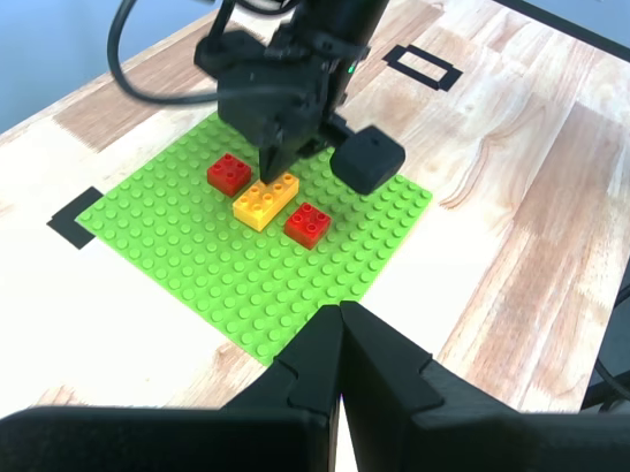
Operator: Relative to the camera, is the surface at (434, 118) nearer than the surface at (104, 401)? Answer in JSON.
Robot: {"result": false}
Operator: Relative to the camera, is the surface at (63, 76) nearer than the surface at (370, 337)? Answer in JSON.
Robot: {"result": false}
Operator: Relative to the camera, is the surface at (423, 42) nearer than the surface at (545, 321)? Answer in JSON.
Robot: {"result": false}
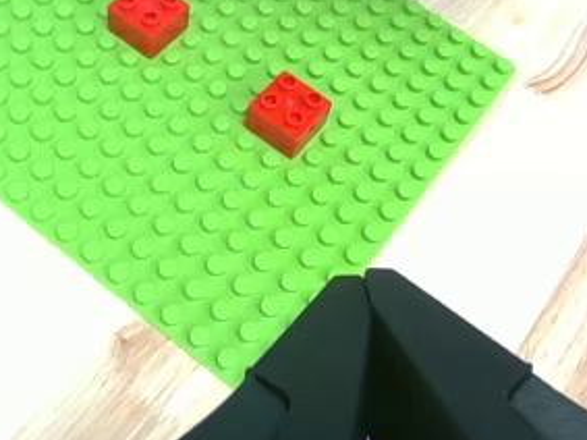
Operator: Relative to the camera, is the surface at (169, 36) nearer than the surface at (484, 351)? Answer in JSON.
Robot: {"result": false}
